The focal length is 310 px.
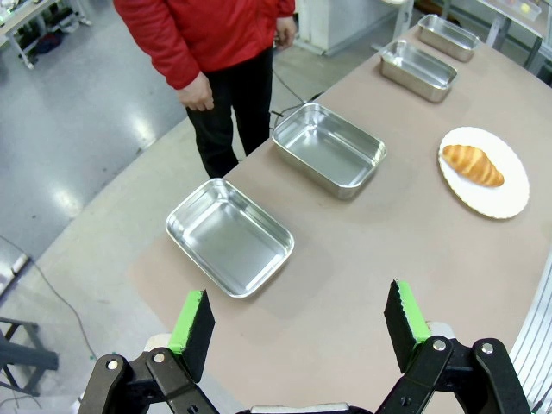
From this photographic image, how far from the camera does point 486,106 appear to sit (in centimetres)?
64.0

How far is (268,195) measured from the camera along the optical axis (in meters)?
0.549

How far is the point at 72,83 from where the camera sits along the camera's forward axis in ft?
7.516

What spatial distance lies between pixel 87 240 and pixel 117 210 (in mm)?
251

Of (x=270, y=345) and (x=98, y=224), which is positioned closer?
(x=270, y=345)

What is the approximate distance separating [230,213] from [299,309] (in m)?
0.198

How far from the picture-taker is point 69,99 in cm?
216.9

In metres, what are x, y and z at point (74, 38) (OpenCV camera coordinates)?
(-2.447, -2.101, 2.818)

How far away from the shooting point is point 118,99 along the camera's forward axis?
2.069 m

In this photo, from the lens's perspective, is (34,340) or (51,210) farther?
(51,210)

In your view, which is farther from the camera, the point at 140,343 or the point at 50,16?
the point at 50,16

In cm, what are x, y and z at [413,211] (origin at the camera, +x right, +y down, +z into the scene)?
(24.2, 0.0, 51.7)

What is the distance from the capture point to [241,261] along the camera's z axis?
0.493m

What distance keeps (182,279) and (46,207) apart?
1.802 m

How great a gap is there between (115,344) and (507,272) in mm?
1541

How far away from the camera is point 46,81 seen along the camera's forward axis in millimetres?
2404

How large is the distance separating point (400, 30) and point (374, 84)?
0.892 m

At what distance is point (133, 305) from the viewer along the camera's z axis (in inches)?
53.79

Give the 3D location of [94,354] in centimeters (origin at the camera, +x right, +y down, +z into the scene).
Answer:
(-89.2, 70.3, 124.2)

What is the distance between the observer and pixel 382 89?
66.9 centimetres

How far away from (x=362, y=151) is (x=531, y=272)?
41.2 centimetres

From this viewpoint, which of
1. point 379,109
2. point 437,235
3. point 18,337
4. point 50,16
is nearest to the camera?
point 437,235

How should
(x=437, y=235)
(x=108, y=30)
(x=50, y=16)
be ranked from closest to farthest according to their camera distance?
1. (x=437, y=235)
2. (x=108, y=30)
3. (x=50, y=16)
